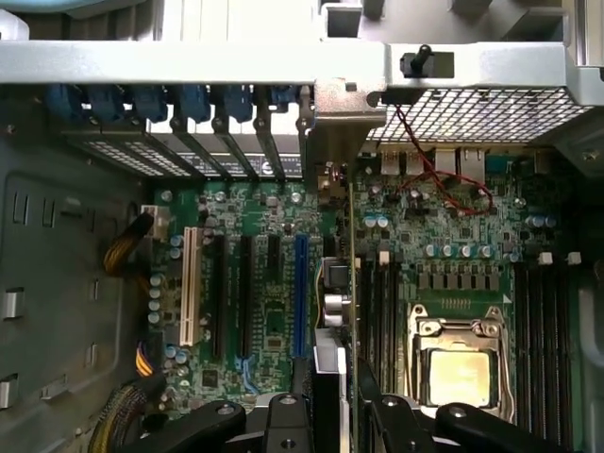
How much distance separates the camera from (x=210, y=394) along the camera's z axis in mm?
274

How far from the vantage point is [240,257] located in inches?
10.99

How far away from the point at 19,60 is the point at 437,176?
0.244m

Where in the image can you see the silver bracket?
[341, 123]

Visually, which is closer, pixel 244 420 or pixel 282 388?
pixel 244 420

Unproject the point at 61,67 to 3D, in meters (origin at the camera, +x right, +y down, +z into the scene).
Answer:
(-0.089, -0.061, 0.137)

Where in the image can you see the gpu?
(354, 274)

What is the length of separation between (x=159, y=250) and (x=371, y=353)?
0.177 meters

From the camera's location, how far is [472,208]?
11.04 inches

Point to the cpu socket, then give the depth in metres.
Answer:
(457, 372), 0.265 metres

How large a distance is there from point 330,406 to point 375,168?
0.651 feet

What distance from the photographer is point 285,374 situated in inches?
10.79

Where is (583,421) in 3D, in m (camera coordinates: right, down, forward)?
(0.203, 0.137, 0.264)

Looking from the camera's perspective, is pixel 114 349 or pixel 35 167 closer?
pixel 35 167

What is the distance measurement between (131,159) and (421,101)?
0.169m

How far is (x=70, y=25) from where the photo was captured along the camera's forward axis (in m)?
0.315

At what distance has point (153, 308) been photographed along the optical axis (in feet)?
0.891

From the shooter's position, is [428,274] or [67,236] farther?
[428,274]

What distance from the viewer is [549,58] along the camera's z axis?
13.3cm

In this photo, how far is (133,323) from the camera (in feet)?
0.884
